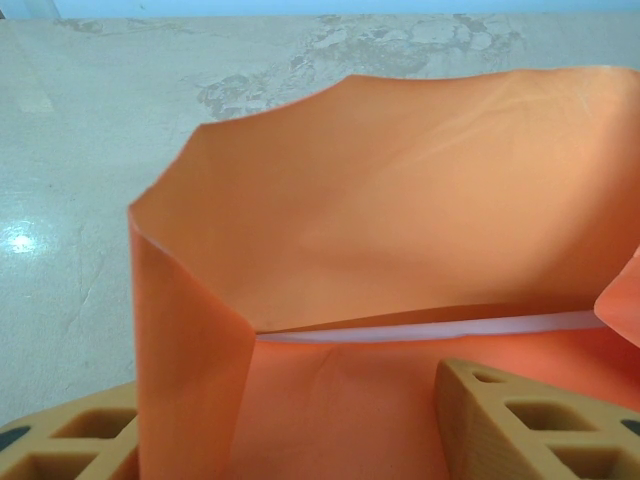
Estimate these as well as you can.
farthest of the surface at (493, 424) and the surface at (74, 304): The surface at (74, 304)
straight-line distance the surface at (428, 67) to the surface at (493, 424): 0.428 m
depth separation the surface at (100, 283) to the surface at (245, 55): 0.151 m
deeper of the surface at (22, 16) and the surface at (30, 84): The surface at (22, 16)
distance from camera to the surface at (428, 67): 0.421 m
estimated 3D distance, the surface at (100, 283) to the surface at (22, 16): 0.421 m
